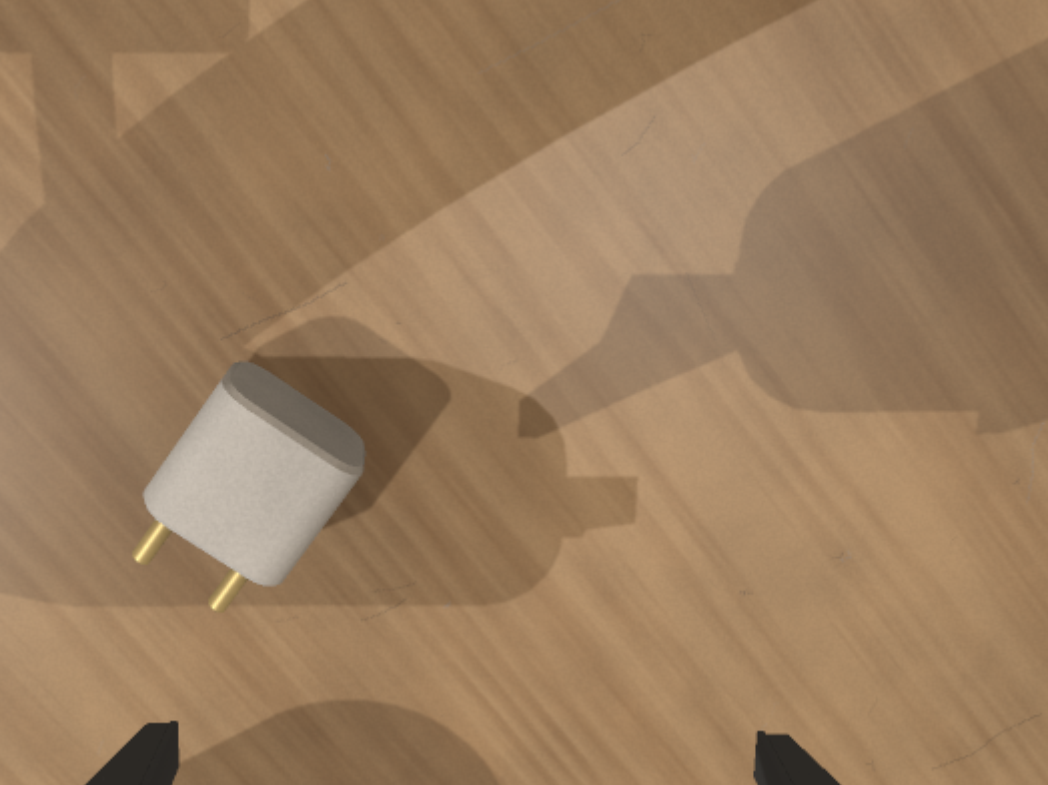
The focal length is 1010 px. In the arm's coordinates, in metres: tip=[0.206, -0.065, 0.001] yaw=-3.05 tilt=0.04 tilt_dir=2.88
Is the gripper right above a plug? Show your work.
Plug: at (253, 479)
Going straight down, the gripper lands at: (448, 542)
Offset right in the image ≈ -0.039 m
Offset up in the image ≈ 0.025 m
Image right, in the arm's axes = (cos(yaw), sin(yaw)) = (cos(-3.05), sin(-3.05)) = (-0.996, -0.091)
Image up, in the arm's axes = (-sin(yaw), cos(yaw)) = (0.091, -0.996)
Move = offset right × image right + offset up × image up = -0.039 × (-0.996, -0.091) + 0.025 × (0.091, -0.996) = (0.041, -0.021) m
New position = tip + move = (0.206, -0.065) + (0.041, -0.021) = (0.247, -0.086) m
Distance to move = √(0.041² + (-0.021)²) = 0.046 m
Lined up (within 0.02 m)? 0.046 ≥ 0.02, so no
